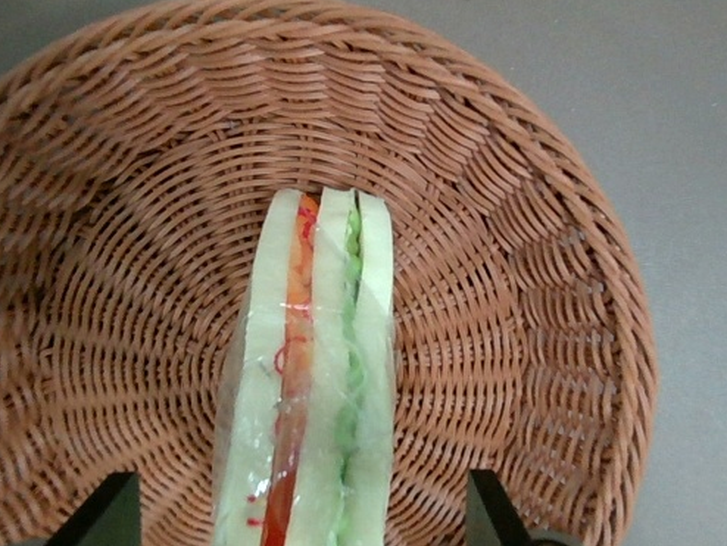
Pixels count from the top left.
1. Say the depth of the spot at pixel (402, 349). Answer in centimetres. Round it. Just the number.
25
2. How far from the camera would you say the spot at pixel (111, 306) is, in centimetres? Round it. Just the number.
25
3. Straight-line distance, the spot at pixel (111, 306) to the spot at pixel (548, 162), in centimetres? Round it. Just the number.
19
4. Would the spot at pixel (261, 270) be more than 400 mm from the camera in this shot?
no
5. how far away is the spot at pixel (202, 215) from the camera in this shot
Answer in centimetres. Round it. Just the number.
25
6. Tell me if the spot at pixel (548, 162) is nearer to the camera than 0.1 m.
no
